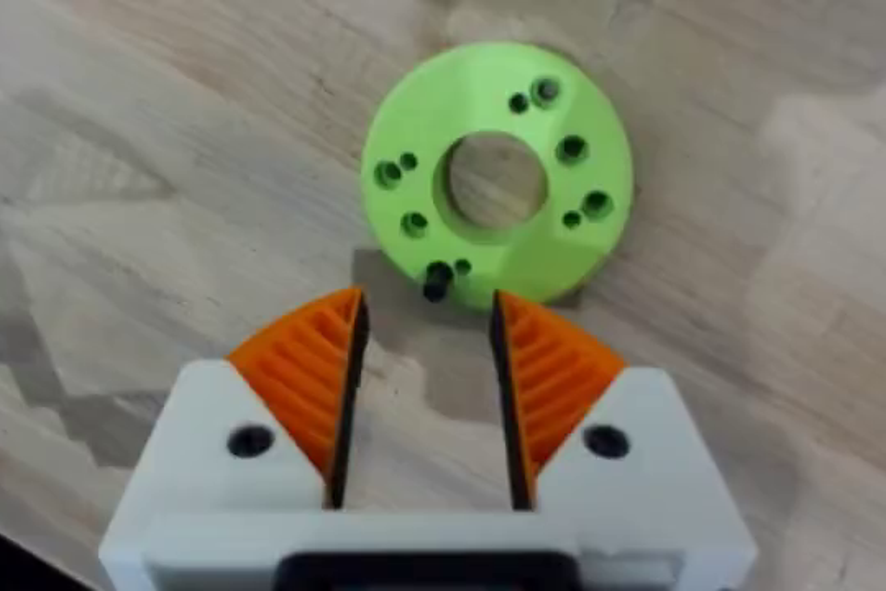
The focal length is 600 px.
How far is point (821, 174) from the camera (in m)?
0.19
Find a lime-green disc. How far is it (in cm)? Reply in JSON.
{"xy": [491, 87], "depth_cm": 18.7}
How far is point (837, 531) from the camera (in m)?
0.24
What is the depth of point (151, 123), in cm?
24.0
